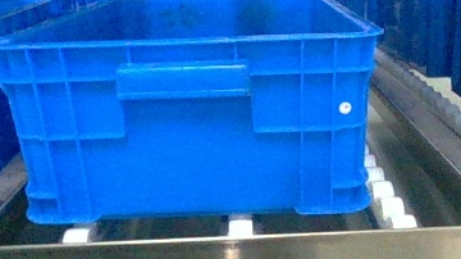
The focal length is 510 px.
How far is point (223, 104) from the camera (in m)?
0.425
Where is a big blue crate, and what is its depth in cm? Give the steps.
Position in the image: (160, 105)
Opposite edges: (13, 112), (366, 99)
Span in the image = √((366 - 13)² + (112 - 99)²) = 353 px
Physical span ≈ 29.6 cm
Distance = focal length · physical span / span in the image = 510 · 29.6 / 353 = 42.8 cm
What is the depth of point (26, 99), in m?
0.422
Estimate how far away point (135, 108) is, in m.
0.424
